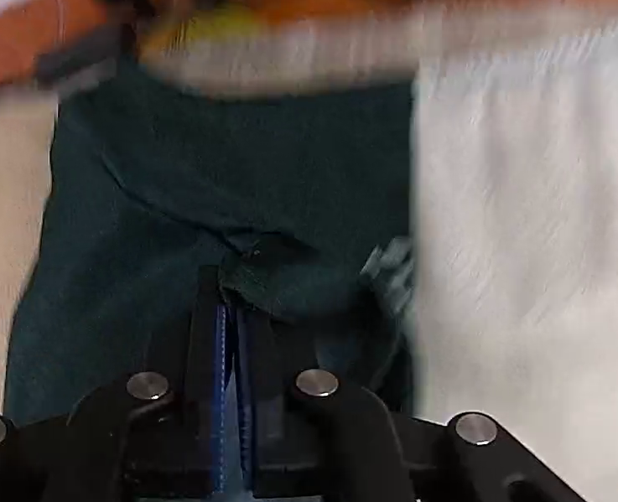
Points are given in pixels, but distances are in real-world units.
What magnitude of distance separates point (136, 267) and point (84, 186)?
4.1 cm

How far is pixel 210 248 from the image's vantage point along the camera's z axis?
0.482 feet

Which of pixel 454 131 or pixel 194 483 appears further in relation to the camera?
pixel 454 131

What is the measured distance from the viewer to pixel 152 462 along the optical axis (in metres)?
0.067

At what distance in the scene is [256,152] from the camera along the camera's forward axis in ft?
0.499

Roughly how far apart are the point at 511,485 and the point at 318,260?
0.263ft

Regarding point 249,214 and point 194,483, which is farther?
point 249,214

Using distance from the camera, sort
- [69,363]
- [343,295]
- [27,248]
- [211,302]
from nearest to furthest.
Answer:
[211,302], [343,295], [69,363], [27,248]

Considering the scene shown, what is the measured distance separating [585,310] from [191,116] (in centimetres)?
13.2

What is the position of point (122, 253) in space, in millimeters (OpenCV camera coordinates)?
(-58, 2, 155)

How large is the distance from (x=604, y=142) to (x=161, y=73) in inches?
6.21

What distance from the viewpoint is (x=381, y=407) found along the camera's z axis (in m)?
0.079

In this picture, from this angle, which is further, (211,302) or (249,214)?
(249,214)

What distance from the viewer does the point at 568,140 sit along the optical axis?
119mm

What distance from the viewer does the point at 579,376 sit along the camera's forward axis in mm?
104

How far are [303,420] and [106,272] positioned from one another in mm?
102

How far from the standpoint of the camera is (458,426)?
75 millimetres

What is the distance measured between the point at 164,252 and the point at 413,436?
10.0 centimetres

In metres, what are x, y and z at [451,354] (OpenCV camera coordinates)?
(0.034, 0.025, 0.118)

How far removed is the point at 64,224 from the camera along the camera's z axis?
165mm

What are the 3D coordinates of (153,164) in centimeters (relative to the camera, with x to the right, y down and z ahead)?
(-5.0, -2.7, 15.6)

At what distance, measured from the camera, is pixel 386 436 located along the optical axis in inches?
2.84

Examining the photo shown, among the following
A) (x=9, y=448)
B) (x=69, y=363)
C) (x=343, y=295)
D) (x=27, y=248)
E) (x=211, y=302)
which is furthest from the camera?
(x=27, y=248)
